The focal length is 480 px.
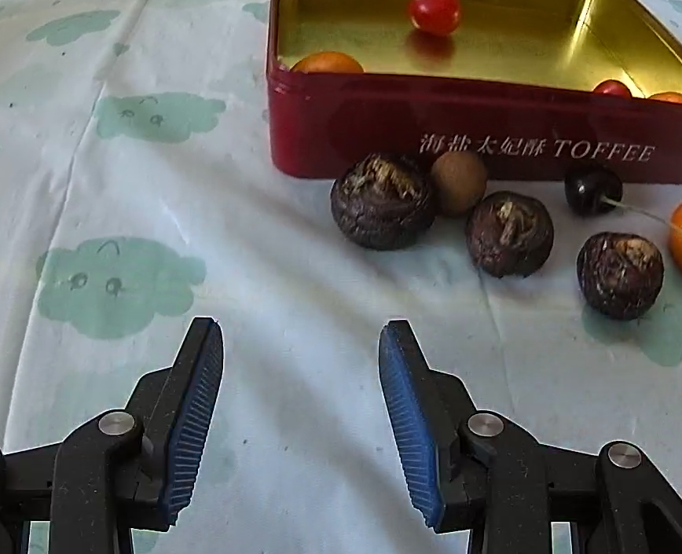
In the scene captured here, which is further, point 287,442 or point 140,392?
point 287,442

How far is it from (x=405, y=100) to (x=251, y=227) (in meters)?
0.074

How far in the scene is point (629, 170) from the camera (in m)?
0.205

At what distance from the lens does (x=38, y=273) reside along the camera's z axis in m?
0.161

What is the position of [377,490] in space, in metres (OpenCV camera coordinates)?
(0.012, 0.064, 0.134)

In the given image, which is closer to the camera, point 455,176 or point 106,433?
point 106,433

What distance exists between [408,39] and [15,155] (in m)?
0.231

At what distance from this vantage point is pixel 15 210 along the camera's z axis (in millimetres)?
175

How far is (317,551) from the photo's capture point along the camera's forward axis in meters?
0.123

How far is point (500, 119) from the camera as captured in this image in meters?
0.175

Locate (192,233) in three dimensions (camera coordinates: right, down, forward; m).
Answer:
(-0.056, -0.016, 0.177)

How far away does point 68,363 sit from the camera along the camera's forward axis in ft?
0.476

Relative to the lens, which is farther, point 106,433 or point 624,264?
point 624,264

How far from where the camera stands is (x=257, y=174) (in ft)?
0.645

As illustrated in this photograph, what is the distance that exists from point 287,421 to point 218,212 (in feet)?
0.283

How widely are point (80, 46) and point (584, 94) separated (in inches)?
11.09

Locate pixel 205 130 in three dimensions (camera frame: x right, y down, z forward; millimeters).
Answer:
(-62, -66, 209)

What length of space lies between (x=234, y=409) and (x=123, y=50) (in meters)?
0.221

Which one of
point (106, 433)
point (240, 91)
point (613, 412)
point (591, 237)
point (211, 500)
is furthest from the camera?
point (240, 91)

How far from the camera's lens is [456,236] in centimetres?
18.7

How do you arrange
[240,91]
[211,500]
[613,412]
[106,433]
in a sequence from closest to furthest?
[106,433] < [211,500] < [613,412] < [240,91]

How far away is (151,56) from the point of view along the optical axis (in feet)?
0.789

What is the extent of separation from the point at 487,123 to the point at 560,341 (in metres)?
0.088
